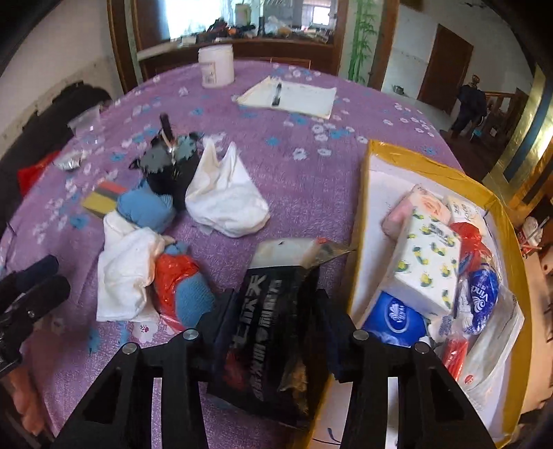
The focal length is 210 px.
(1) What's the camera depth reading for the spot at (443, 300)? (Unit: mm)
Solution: 98 millimetres
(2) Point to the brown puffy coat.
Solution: I can't tell, because I don't see any brown puffy coat.
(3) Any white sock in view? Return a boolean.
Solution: true
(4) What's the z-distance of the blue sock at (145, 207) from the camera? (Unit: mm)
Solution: 143 millimetres
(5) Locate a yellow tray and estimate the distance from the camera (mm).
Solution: (359, 214), 156 millimetres
